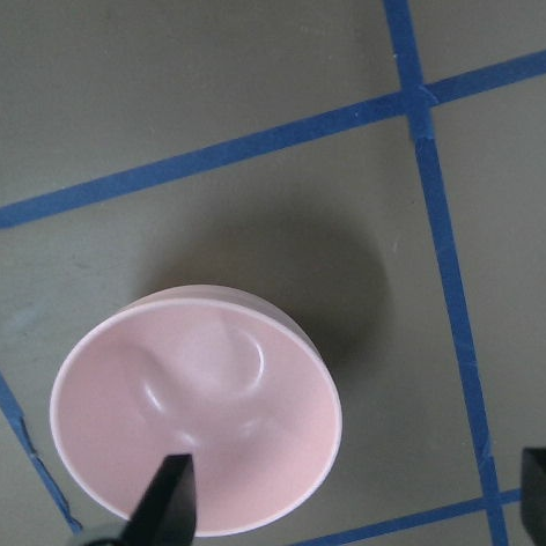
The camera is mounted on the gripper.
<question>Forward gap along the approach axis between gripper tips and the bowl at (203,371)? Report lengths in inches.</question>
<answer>4.4in.</answer>
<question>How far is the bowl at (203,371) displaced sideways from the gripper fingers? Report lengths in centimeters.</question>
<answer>Left 6.9cm.</answer>
